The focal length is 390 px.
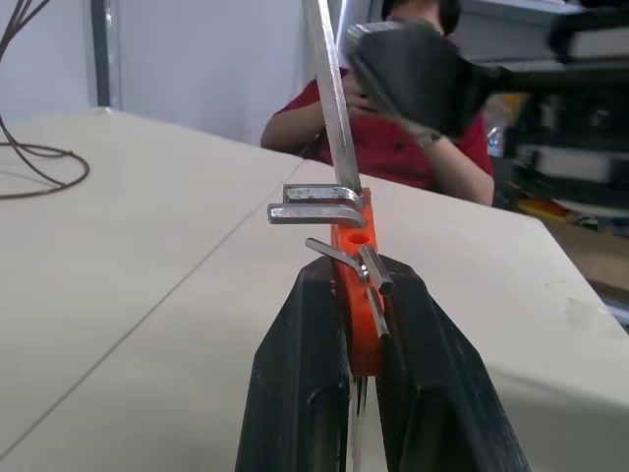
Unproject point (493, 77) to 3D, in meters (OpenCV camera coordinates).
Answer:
(0.061, -0.055, 0.130)

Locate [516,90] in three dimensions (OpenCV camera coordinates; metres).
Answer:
(0.067, -0.049, 0.127)

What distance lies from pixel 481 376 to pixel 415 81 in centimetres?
8.6

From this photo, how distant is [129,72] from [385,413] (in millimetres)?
1086

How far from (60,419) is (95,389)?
20 millimetres

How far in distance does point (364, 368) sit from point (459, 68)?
0.11 m

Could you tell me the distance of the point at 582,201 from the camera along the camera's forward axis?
118 millimetres

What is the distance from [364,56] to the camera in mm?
97

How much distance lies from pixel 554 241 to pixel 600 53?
1.698 ft

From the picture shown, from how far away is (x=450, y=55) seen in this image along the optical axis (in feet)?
0.41

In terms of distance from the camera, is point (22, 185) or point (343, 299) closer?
point (343, 299)

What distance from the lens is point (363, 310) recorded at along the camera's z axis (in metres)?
0.07

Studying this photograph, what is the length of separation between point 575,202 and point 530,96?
3.7cm

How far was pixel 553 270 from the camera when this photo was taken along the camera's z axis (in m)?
0.46

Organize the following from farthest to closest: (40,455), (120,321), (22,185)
(22,185) > (120,321) > (40,455)

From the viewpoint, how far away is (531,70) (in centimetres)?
12.4

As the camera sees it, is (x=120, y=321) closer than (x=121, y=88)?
Yes

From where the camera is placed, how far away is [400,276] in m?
0.08

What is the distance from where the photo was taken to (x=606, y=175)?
113 mm

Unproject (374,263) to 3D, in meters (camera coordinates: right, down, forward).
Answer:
(0.012, 0.005, 0.076)

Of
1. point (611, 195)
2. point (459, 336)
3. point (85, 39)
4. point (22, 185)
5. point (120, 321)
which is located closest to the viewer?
point (459, 336)

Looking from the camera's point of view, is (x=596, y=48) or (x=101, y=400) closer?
(x=596, y=48)

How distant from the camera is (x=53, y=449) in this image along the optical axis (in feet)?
0.57
